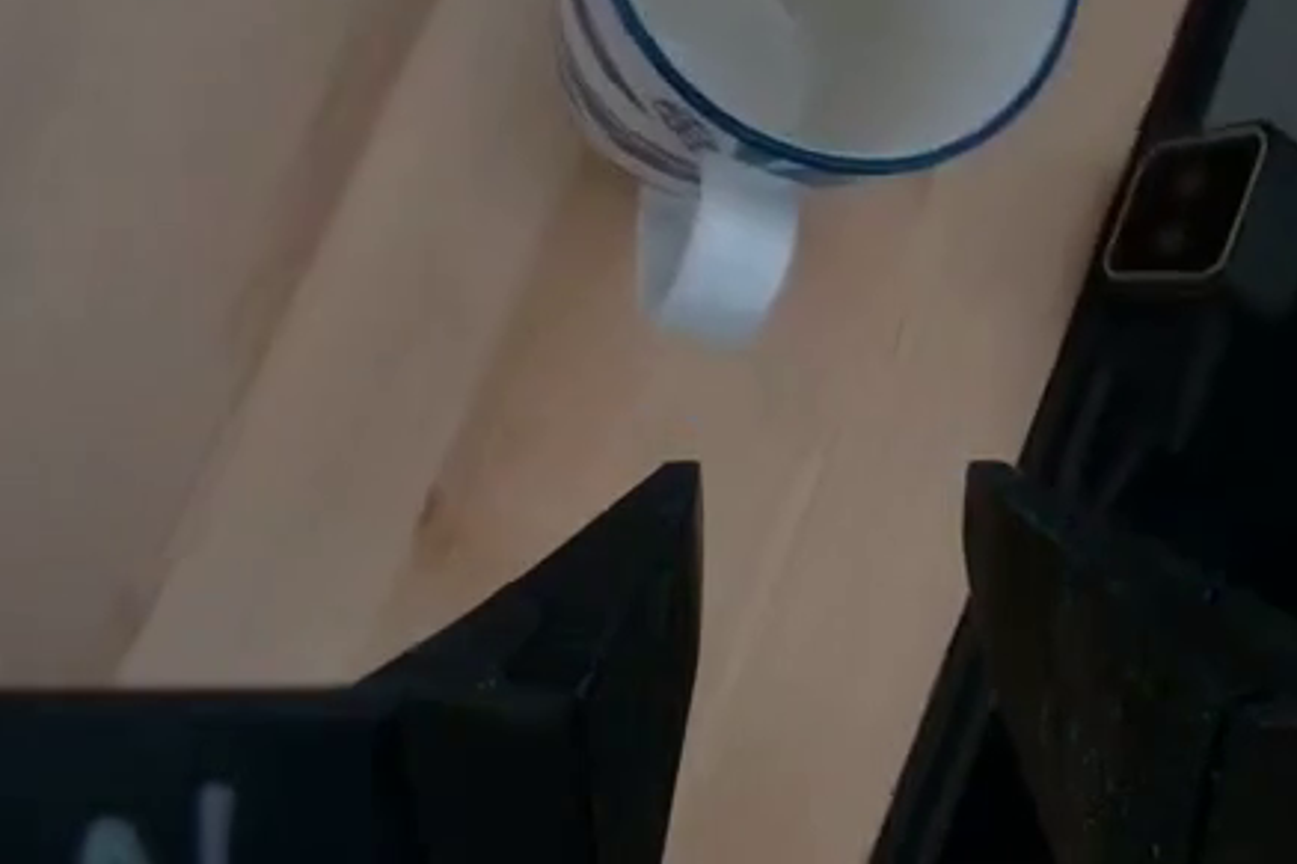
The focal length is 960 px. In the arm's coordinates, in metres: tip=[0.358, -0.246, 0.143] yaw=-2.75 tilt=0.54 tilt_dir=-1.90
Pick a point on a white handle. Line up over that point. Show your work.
White handle: pixel (713, 227)
Spot straight below the gripper: (588, 445)
Error right in the image ≈ -0.001 m
Error up in the image ≈ 0.039 m
Image right, in the arm's axes = (cos(yaw), sin(yaw)) = (cos(-2.75), sin(-2.75)) = (-0.924, -0.382)
Image up, in the arm's axes = (-sin(yaw), cos(yaw)) = (0.382, -0.924)
Move = error right · image right + error up · image up = -0.001 · (-0.924, -0.382) + 0.039 · (0.382, -0.924) = (0.016, -0.036) m
New position = tip + move = (0.358, -0.246) + (0.016, -0.036) = (0.374, -0.282) m
Length of the move = √(0.016² + (-0.036)²) = 0.039 m
Lined up to begin with (within 0.02 m)? 0.039 ≥ 0.02, so no
